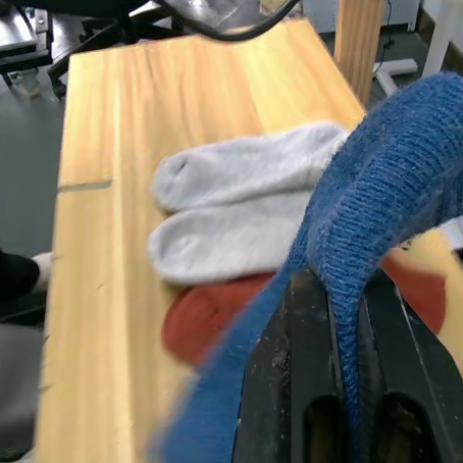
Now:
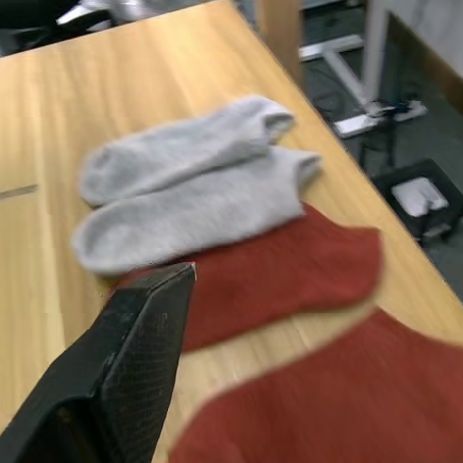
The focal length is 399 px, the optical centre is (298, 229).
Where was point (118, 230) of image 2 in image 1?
[189, 240]
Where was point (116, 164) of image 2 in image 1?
[190, 172]
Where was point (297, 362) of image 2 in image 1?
hidden
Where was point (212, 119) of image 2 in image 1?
[286, 140]
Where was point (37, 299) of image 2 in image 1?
[104, 294]
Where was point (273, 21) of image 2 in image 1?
[352, 49]
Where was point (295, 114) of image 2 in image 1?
hidden
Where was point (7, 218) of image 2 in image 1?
[83, 210]
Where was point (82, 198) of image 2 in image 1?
[155, 201]
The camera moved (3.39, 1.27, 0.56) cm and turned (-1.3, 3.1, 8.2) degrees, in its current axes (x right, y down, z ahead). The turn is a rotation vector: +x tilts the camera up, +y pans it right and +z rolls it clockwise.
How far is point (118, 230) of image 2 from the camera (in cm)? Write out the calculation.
Same point in image 1: (189, 240)
Lens distortion: small
Corrected for the turn = (189, 240) rotated by (1.3, -3.1, -8.2) degrees = (168, 248)
Parallax in x = 168 - 118 = 50 px
Pixels from centre = 168 - 298 = -130 px
Depth = (focal length * move right - pixels from centre * move ahead) / parallax = (399 * 3.39 - (-130) * 0.56) / 50 = (1352.61 - (-72.8)) / 50 = 1425.41 / 50 = 28.5 cm
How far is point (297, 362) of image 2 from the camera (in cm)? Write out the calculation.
Same point in image 1: hidden, so can't triangulate
Depth: about 24.6 cm
